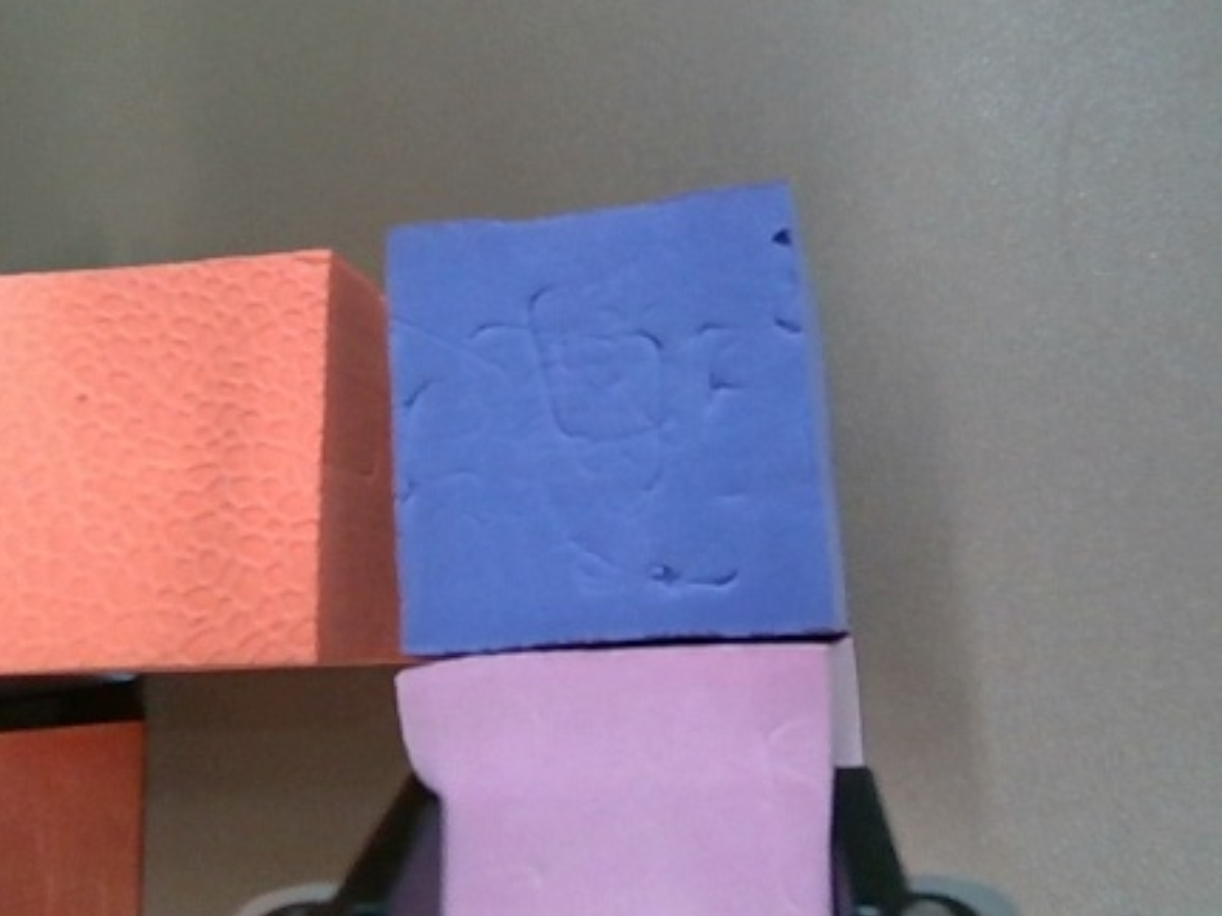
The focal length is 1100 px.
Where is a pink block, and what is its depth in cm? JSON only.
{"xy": [636, 792], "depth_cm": 13.8}
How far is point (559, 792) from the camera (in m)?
0.139
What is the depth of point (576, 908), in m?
0.137
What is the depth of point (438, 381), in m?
0.154
